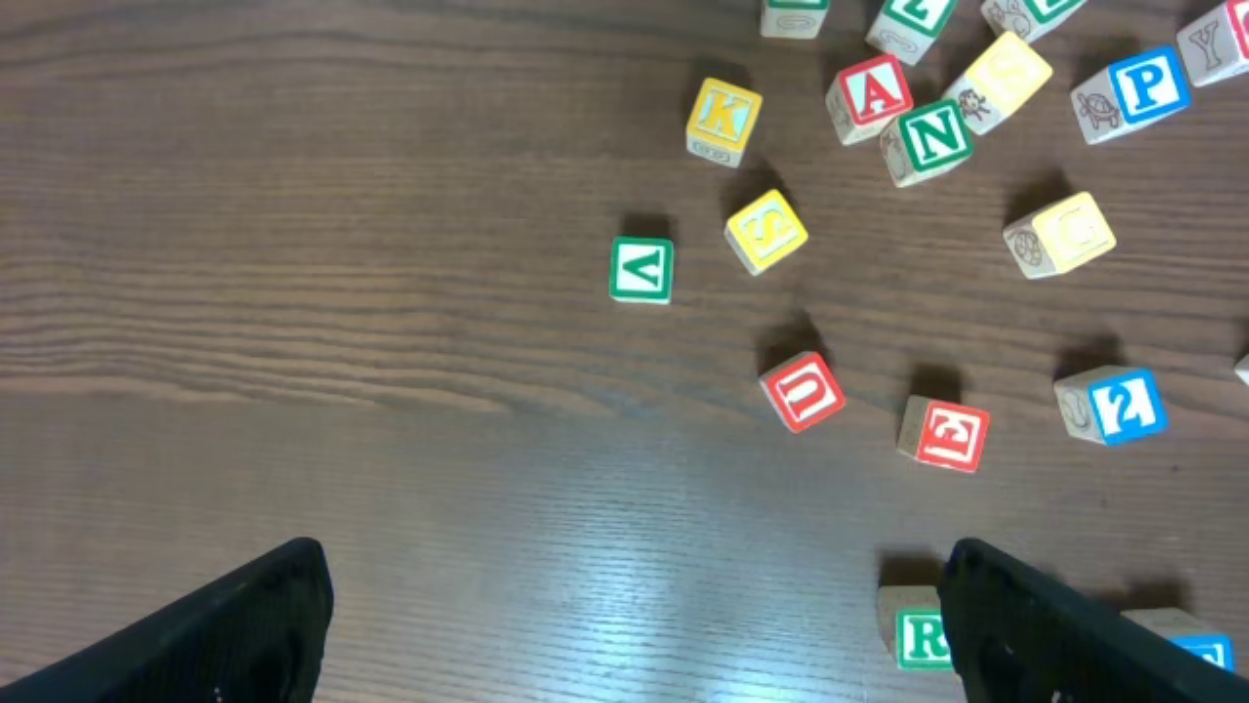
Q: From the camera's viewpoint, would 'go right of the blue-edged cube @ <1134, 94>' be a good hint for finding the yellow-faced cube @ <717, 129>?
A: no
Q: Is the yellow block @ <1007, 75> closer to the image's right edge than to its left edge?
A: yes
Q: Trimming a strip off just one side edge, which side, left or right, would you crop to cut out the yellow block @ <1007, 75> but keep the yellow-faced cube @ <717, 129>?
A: right
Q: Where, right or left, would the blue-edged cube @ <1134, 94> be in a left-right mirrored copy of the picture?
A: left
